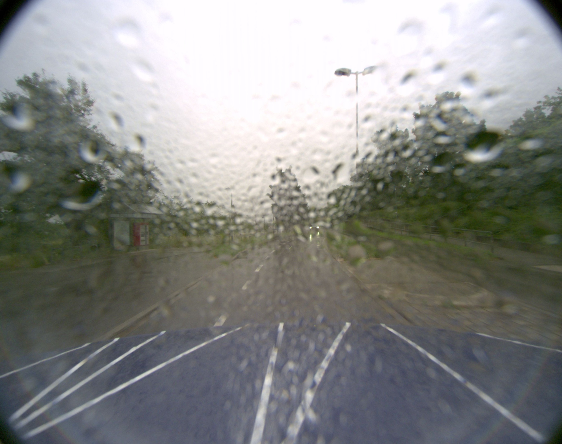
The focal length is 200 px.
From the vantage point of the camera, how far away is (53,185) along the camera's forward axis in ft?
31.1

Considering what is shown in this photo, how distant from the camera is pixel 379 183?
30594 millimetres

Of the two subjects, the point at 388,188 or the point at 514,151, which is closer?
the point at 514,151

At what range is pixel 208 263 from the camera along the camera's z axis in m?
8.49

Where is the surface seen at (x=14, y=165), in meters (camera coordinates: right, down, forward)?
(-16.00, -3.49, 11.82)

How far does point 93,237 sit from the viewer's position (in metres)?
11.4

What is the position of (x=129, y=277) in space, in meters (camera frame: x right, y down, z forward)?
(-4.85, 1.70, 6.29)

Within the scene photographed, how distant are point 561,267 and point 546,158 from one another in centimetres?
679

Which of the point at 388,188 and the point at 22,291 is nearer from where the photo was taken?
the point at 22,291

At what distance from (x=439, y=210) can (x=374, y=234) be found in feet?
19.7

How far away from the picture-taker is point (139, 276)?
6399 mm

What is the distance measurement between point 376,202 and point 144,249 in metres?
42.7

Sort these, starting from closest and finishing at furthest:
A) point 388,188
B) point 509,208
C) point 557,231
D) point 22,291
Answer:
point 22,291 < point 557,231 < point 509,208 < point 388,188

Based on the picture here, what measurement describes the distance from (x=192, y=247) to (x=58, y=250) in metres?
8.43

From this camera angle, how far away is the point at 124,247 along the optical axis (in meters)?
12.3

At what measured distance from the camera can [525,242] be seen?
29.6 feet

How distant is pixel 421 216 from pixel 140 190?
74.8 ft

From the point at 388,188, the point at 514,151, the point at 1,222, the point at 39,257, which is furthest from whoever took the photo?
the point at 388,188

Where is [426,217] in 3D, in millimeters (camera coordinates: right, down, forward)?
(12993, -614, 17776)

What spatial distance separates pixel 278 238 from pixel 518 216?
50.1 feet

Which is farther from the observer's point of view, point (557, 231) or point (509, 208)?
point (509, 208)

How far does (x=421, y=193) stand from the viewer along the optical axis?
29.8m

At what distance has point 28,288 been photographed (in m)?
5.50
